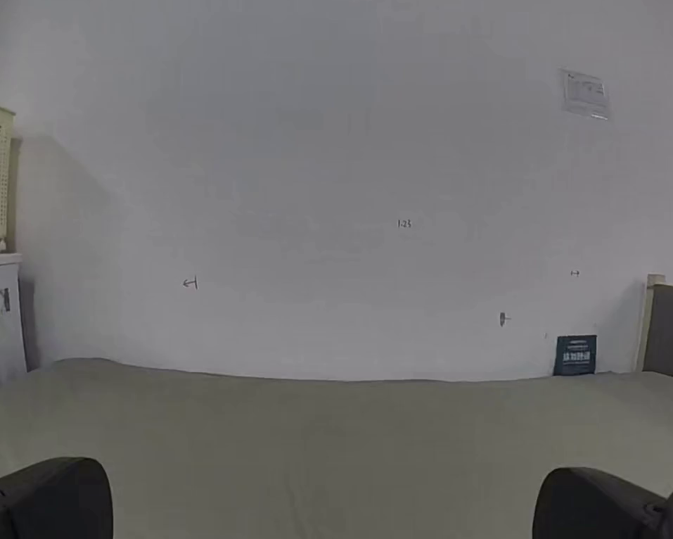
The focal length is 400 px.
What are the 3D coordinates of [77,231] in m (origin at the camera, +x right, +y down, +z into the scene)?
(-0.871, -0.134, 1.164)

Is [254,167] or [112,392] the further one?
[254,167]

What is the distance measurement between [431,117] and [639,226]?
886mm

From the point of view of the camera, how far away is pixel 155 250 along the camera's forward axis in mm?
1176

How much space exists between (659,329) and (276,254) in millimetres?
1321

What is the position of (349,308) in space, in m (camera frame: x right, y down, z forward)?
(0.040, 0.117, 1.198)

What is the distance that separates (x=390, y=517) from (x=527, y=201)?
105.1 cm

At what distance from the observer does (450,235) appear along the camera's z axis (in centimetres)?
119.4

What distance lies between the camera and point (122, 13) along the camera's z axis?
1.105 metres

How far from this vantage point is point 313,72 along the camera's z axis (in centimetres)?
114.5

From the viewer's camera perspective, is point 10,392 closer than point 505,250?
Yes

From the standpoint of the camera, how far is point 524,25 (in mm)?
1148

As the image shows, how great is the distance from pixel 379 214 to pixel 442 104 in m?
0.410

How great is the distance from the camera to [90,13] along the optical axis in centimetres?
109.8

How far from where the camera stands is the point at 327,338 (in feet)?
3.940

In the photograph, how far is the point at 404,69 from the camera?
45.37 inches

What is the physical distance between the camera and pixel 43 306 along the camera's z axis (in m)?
1.177

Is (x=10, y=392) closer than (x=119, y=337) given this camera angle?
Yes

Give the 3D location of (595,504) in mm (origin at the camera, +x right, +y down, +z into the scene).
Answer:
(55, 49, 63)

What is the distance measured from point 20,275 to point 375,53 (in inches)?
57.42

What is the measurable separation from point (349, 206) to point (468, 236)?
0.379 meters
